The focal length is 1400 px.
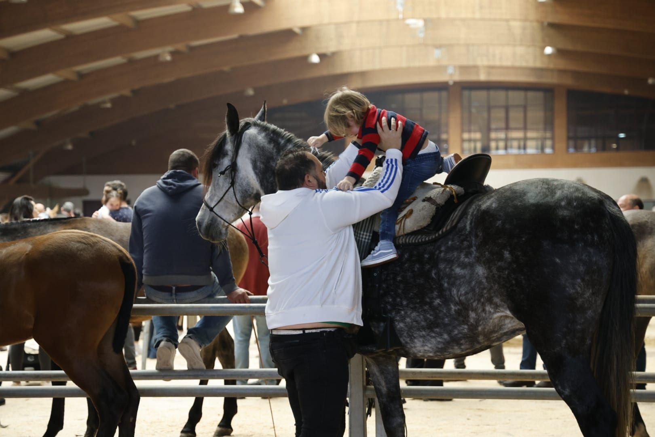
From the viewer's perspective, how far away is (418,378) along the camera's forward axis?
8750mm

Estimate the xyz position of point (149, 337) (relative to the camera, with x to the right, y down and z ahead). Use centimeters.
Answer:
(-228, 152, 1787)

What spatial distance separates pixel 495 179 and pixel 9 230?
44.0 m

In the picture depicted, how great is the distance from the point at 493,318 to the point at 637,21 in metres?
26.6

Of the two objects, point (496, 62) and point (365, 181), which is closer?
point (365, 181)

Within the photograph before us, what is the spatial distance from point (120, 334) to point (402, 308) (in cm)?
221

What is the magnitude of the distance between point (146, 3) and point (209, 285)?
60.4ft

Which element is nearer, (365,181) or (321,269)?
(321,269)

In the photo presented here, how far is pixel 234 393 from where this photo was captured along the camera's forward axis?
8.66 m

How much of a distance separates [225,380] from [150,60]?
96.1 feet

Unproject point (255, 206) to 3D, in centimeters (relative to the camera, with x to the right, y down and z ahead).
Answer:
(-44, -8, 857)

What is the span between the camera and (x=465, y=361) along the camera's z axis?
18469 millimetres

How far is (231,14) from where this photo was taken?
107 ft

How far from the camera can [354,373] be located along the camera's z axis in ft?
27.6

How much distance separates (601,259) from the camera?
5.98 metres

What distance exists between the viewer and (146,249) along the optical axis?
9.29 m

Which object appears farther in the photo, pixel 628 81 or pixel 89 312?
pixel 628 81

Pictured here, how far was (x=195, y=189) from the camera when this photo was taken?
9.73m

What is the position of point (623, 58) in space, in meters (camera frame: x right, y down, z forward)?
(9.81, -5.32, 46.37)

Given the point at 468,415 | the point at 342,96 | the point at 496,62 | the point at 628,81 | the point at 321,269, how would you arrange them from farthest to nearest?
the point at 628,81, the point at 496,62, the point at 468,415, the point at 342,96, the point at 321,269

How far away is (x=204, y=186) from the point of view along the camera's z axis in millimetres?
8594

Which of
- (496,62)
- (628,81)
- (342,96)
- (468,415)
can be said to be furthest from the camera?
(628,81)

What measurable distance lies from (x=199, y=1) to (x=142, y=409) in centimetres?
1613
